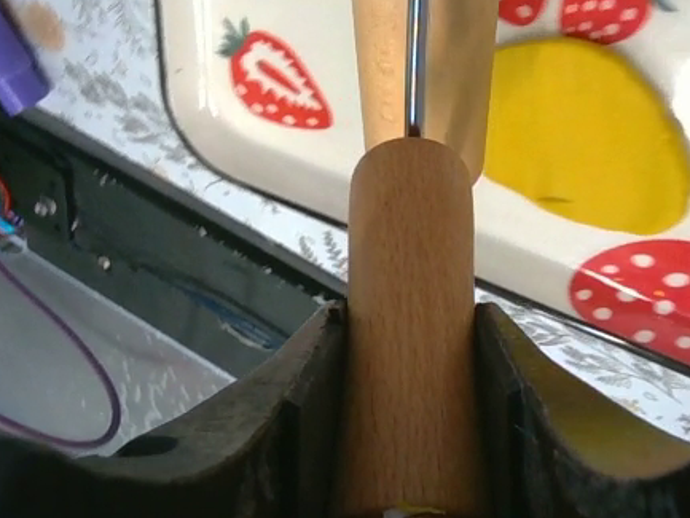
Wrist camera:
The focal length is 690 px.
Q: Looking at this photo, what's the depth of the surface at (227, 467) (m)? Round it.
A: Somewhere near 0.07 metres.
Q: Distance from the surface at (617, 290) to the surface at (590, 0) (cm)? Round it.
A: Straight line: 13 centimetres.
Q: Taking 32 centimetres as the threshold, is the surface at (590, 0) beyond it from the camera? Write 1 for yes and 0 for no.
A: 0
